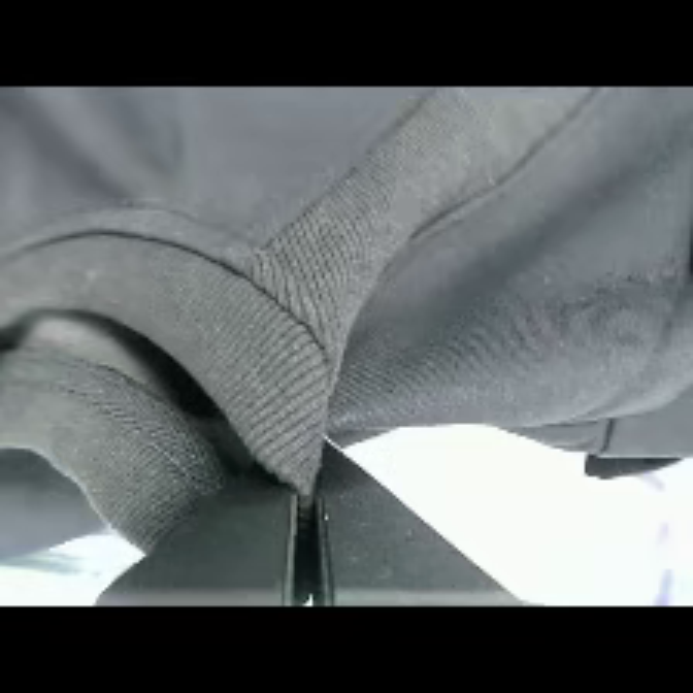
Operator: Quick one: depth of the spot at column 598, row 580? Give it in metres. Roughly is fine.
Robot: 0.40 metres from the camera.
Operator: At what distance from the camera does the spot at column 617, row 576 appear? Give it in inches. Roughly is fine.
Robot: It's 16 inches away.
